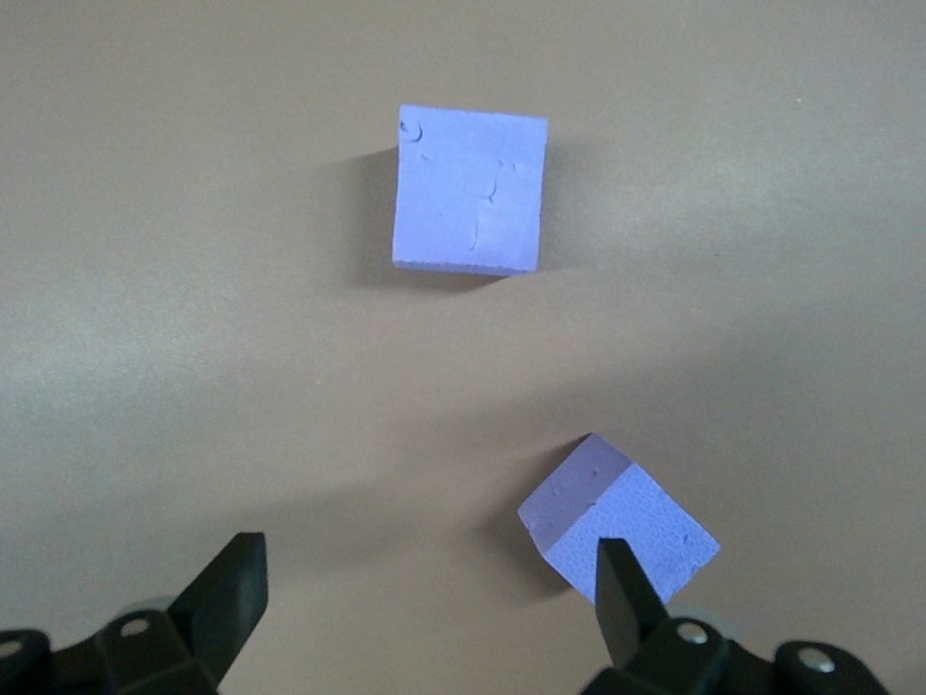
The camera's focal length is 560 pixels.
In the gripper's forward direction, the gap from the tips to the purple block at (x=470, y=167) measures 0.072 m.
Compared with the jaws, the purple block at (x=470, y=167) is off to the right.
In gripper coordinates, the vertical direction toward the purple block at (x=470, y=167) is up.
